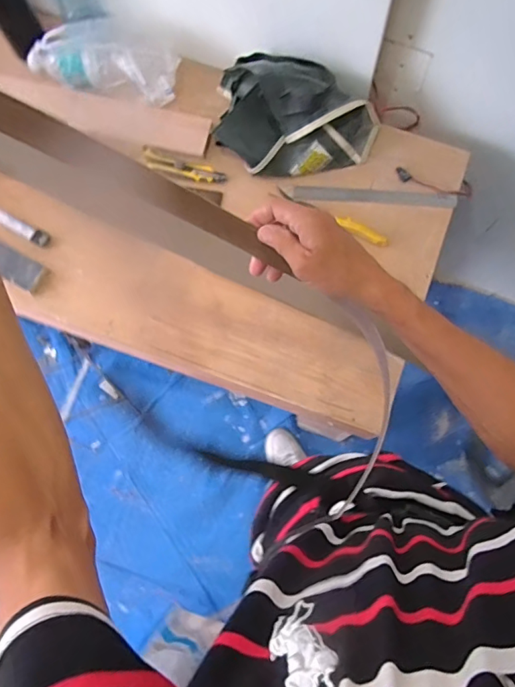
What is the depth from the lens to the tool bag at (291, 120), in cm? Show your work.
Opposite edges: (215, 126), (378, 126)
Physical span parallel to the image plane ≈ 30.4 cm
Apparent span = 378 - 215 = 163 px
Focal length ≈ 470 px
Distance from the camera = focal length × physical span / apparent span = 470 × 30.4 / 163 = 87.7 cm
